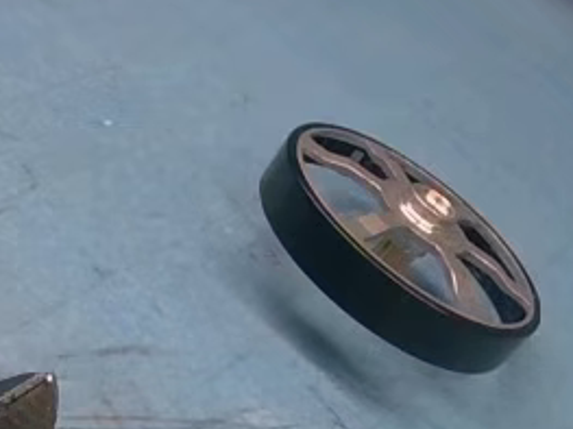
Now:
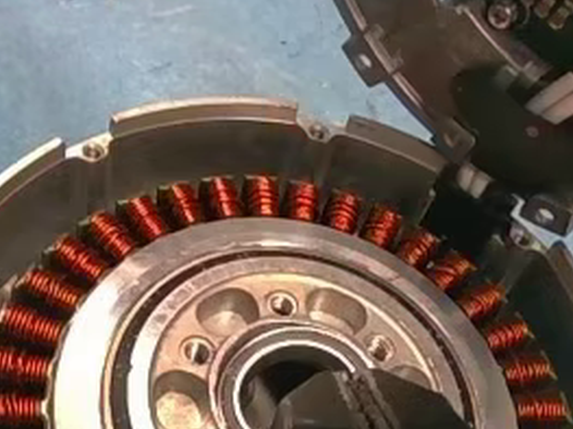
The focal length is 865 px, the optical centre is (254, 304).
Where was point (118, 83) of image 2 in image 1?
out of view
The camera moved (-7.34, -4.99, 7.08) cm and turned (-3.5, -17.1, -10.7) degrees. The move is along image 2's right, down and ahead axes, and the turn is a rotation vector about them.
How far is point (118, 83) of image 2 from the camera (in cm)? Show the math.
Match in image 1: out of view, so can't triangulate
Estimated depth ~ 17.7 cm
